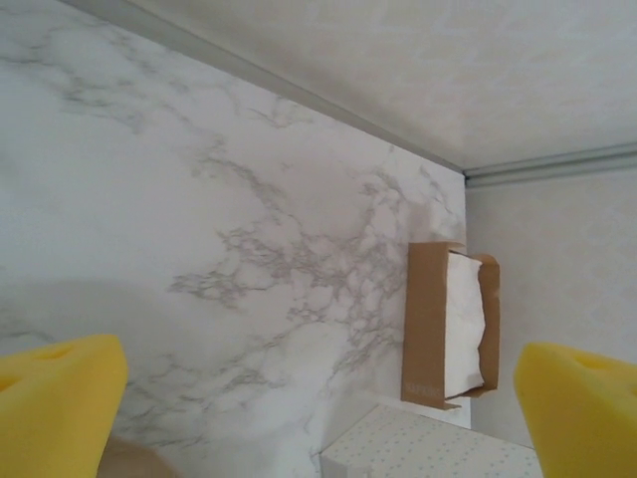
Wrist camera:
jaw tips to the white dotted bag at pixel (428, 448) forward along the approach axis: 14.7 cm.
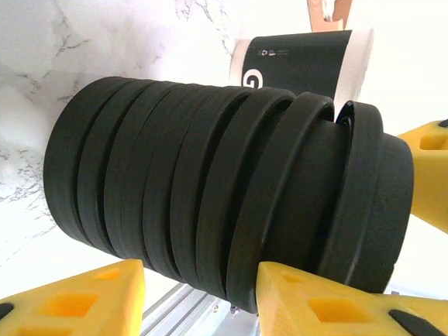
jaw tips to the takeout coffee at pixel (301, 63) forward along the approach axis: 18.9 cm.
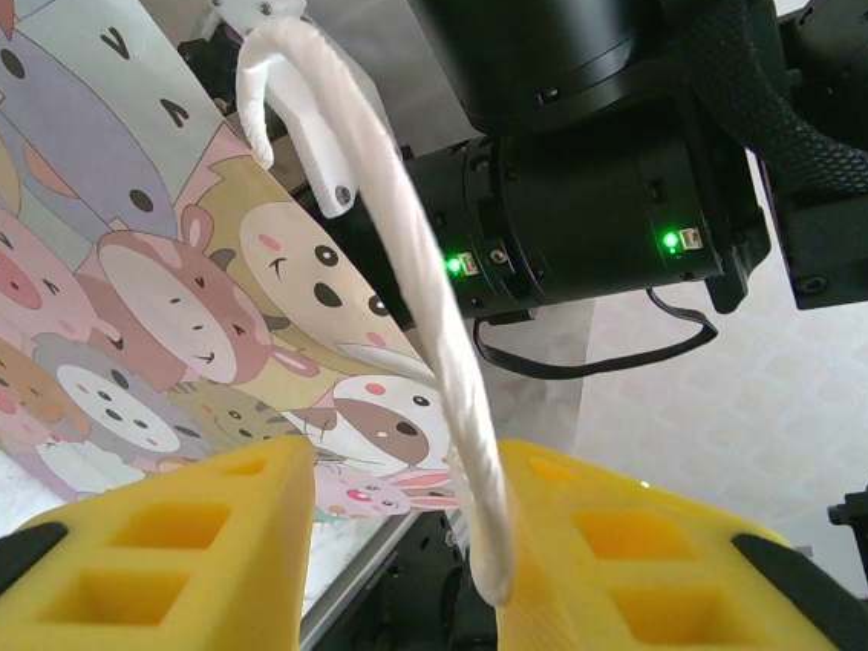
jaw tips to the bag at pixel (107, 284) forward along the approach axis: 6.7 cm.
